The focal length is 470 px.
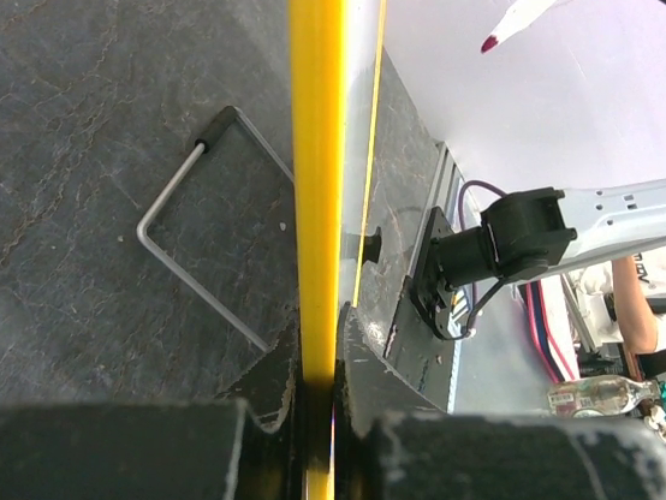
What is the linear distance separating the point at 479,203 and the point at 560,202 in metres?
0.370

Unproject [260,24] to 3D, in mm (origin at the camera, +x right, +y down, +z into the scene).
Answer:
(-65, -200, 418)

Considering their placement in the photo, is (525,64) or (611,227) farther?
(525,64)

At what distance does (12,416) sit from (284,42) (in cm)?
46.0

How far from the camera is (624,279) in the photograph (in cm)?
137.8

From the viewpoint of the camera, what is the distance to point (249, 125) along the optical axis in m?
0.352

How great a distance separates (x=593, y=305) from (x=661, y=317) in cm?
20.0

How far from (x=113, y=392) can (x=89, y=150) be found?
0.391ft

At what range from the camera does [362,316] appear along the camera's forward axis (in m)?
0.405

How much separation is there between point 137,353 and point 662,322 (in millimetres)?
1618

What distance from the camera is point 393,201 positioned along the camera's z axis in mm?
546

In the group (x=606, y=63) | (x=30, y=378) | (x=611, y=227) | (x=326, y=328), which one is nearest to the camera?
(x=326, y=328)

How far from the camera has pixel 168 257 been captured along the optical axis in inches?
10.02

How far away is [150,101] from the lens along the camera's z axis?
280 mm

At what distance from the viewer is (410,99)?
73.1cm

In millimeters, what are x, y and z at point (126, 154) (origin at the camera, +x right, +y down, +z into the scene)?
(-112, -52, 253)

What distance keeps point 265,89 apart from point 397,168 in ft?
0.803

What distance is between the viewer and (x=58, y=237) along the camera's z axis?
0.208m

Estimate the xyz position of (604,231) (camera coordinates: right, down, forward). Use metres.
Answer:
(0.276, -0.019, 0.480)

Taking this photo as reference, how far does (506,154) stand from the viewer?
798 mm

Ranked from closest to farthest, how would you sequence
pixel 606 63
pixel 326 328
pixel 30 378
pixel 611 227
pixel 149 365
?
pixel 326 328 < pixel 30 378 < pixel 149 365 < pixel 611 227 < pixel 606 63

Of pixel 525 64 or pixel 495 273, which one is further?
pixel 525 64
